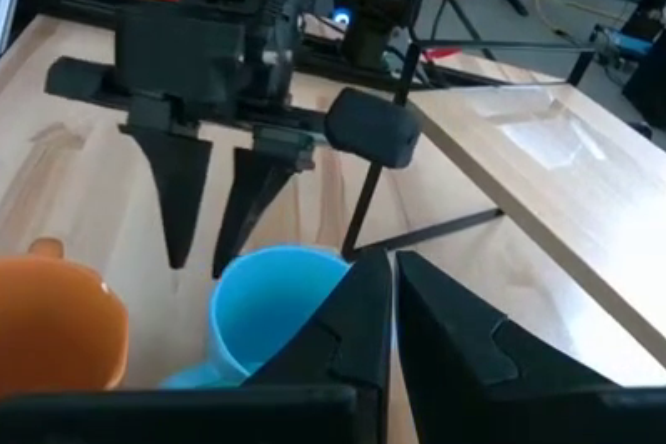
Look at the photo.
Q1. During a left-to-right gripper sweep in the camera's view, is the matte light blue faceted mug at (x=279, y=281) reached after or before the gripper's present spot?
A1. before

Q2. If the orange mug at (x=9, y=326) stays put and the matte light blue faceted mug at (x=279, y=281) is nudged so they separate, which way is the matte light blue faceted mug at (x=279, y=281) nudged, left or right, as the camera sees it?
A2. right

Q3. After flipping this image so left swaps with right, is the orange mug at (x=9, y=326) on the right or left?
A3. right

